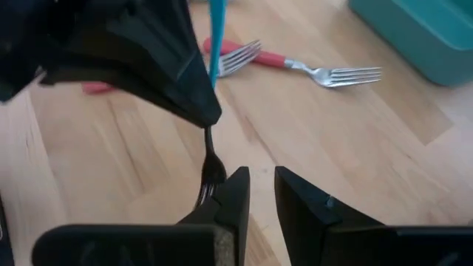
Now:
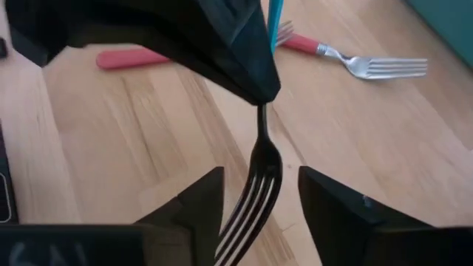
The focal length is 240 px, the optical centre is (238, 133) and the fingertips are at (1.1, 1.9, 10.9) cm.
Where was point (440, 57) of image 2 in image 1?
[394, 63]
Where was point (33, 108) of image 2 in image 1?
[22, 134]
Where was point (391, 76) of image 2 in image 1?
[351, 83]
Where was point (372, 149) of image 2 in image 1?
[338, 148]
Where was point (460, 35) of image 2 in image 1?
[406, 44]
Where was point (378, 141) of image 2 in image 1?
[343, 141]
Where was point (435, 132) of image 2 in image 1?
[394, 130]
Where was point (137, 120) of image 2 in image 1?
[123, 138]
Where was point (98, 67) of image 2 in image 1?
[84, 92]
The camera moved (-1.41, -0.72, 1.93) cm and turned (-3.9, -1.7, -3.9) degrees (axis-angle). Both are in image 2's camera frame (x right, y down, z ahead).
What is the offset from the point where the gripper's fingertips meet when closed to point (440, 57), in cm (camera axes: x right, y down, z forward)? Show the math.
In image 1: (394, 63)
Lens distortion: small
Without the rotation = (394, 63) rotated by (3.9, 1.7, 3.9) degrees = (413, 55)
Parallax in x = 413 - 440 = -27 px
Pixels from centre = 413 - 238 = 175 px
Depth = (focal length * move right - pixels from centre * move ahead) / parallax = (240 * (-1.41) - 175 * 1.93) / (-27) = (-338.4 - 337.75) / (-27) = -676.15 / (-27) = 25.0 cm
Right of the camera: about 21.3 cm
Down from the camera: about -8.0 cm
Offset = (right, down, depth) - fingertips = (21.3, -8.0, 25.0) - (1.1, 1.9, 10.9) = (20.2, -9.9, 14.1) cm
Between the fingers? no
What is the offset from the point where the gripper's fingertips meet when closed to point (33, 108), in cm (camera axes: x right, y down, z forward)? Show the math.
In image 1: (22, 134)
Lens distortion: small
Without the rotation = (22, 134) rotated by (3.9, 1.7, 3.9) degrees = (35, 104)
Parallax in y = 104 - 108 = -4 px, too small to triangulate
Depth: about 21.9 cm
Right of the camera: about -18.9 cm
Down from the camera: about -2.3 cm
Offset = (right, down, depth) - fingertips = (-18.9, -2.3, 21.9) - (1.1, 1.9, 10.9) = (-20.0, -4.2, 11.0) cm
Between the fingers? no
